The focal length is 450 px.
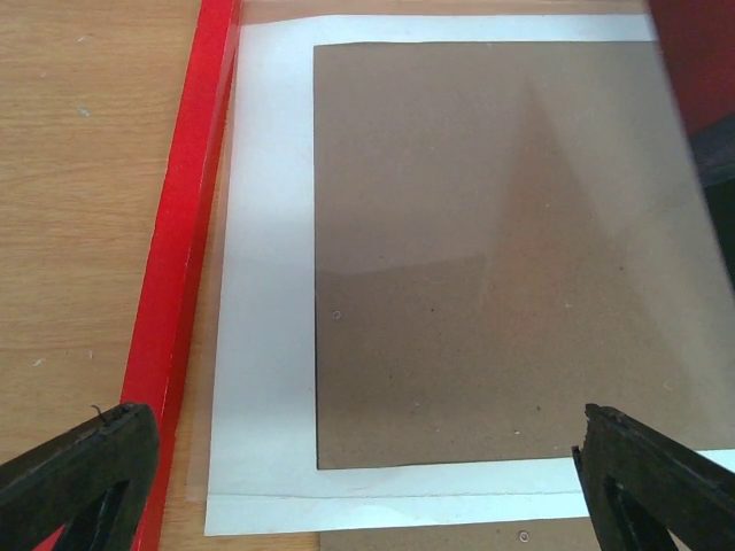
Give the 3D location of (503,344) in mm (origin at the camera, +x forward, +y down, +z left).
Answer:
(228, 36, -71)

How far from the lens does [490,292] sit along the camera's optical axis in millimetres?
238

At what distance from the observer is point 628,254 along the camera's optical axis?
0.810ft

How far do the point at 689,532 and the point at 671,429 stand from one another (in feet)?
0.621

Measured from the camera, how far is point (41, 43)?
29.7cm

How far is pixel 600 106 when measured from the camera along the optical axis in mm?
282

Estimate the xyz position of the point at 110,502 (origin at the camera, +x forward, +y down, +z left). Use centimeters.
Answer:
(8.3, 4.2, 4.7)

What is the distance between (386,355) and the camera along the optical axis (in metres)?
0.226

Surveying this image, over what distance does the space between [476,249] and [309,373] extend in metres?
0.111

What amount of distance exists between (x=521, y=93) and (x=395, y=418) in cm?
21.5

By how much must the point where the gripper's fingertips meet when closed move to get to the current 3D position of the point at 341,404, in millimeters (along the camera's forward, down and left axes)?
(122, 29, 11)

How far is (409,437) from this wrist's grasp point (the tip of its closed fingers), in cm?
12.8

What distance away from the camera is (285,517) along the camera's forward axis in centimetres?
20.0

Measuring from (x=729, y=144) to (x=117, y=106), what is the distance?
1.253 ft

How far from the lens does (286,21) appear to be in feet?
0.994

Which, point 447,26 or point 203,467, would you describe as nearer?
point 203,467

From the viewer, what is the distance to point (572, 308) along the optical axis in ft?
0.773

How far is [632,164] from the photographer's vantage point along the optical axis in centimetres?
26.7

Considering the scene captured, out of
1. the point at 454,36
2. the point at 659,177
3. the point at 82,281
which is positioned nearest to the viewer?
the point at 82,281

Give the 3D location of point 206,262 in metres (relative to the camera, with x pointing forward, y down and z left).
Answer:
(0.241, -0.006, 0.085)

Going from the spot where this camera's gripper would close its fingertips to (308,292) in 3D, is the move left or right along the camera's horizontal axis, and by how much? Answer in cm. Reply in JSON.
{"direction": "left", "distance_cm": 3.0}

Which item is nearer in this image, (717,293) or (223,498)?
(223,498)

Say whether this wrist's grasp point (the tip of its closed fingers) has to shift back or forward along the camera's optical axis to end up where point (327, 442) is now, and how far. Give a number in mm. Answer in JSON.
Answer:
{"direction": "forward", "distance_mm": 116}

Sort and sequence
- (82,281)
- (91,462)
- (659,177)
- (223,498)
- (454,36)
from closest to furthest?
(91,462) → (223,498) → (82,281) → (659,177) → (454,36)

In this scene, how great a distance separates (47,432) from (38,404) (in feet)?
0.049

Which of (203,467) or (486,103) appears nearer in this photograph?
(203,467)

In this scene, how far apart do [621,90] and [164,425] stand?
329 mm
